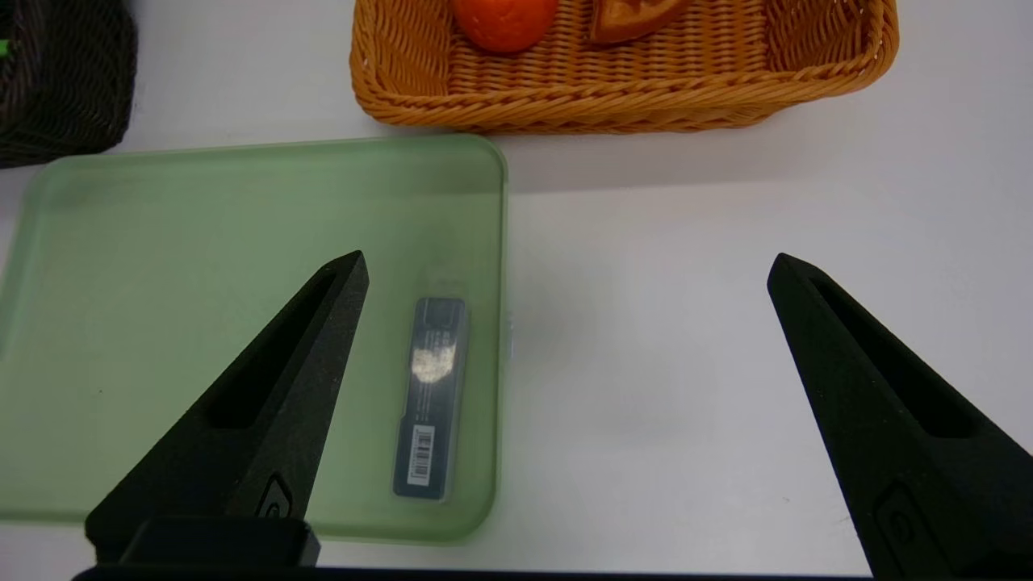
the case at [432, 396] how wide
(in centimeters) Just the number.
3
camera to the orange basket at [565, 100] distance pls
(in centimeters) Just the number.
28
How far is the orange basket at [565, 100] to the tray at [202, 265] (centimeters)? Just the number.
29
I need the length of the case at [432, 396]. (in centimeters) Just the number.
12
